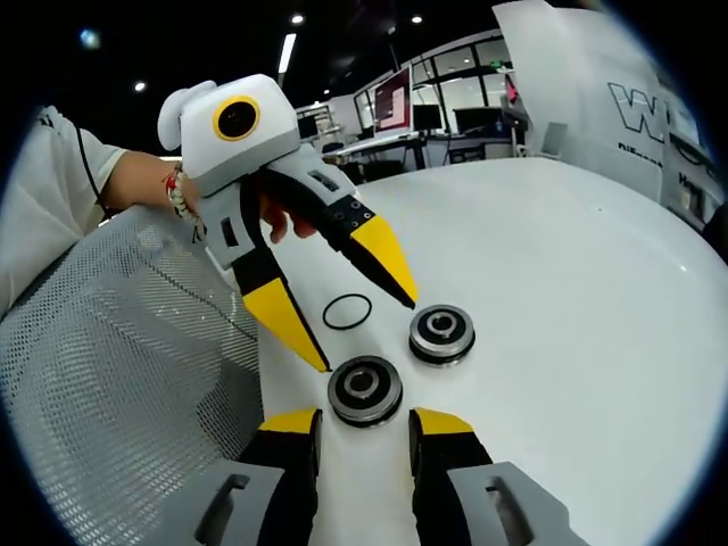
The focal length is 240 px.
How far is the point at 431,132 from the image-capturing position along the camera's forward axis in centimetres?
220.5

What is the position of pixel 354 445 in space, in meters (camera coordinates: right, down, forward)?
(-0.007, 0.085, 0.114)

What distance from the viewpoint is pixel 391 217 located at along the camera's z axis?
0.359m

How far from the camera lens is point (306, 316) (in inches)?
8.35

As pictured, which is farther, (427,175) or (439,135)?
(439,135)

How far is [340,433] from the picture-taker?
121mm

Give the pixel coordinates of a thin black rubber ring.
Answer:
(347, 297)

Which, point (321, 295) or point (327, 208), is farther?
point (321, 295)

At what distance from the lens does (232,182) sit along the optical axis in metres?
0.125

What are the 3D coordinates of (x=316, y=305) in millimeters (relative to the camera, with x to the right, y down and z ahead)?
(-46, 12, 222)

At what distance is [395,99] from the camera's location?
1.998 feet

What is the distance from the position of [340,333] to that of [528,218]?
30.6 centimetres

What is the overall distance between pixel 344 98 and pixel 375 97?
4837mm

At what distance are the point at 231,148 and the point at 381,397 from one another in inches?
6.43

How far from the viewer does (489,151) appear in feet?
5.764

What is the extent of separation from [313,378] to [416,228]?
0.238 m

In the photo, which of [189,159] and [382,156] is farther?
[382,156]

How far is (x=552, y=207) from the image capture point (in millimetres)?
300
